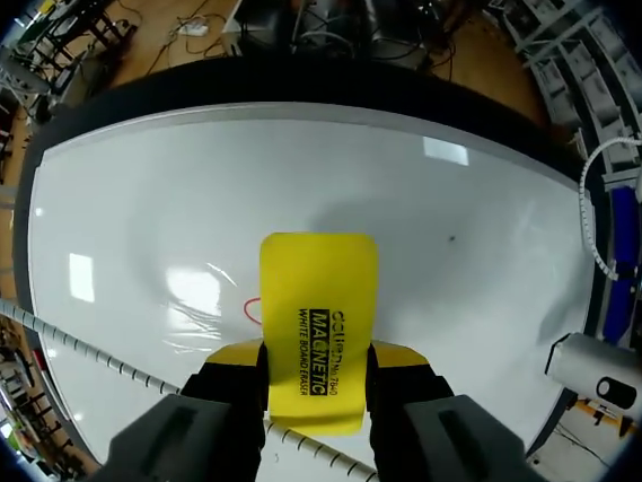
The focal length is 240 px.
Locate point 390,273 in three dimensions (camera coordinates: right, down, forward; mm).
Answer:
(50, 23, 163)

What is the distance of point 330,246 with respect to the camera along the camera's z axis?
0.298 feet

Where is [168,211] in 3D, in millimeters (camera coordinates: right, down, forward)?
(-115, -22, 152)

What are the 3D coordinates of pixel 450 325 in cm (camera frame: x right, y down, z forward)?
(10.7, 7.0, 16.7)

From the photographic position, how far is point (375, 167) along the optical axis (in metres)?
0.16

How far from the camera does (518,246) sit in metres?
0.17

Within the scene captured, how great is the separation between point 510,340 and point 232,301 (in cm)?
26.7

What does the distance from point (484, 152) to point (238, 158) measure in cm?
21.1

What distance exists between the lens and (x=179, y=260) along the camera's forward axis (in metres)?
0.15

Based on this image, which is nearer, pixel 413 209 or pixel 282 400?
pixel 282 400

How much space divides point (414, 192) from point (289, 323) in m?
0.13

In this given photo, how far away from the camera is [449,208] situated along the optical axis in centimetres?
16.7

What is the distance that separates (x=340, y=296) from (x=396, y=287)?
0.09 m

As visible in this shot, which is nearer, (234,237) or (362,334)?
(362,334)

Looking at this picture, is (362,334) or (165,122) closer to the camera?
(362,334)

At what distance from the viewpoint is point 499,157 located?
171 mm

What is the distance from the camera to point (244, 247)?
0.16m

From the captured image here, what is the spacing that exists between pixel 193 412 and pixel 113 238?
0.18 metres

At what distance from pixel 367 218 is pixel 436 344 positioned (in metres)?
0.12

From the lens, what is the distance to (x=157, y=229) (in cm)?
15.2

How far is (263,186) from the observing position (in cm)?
15.8
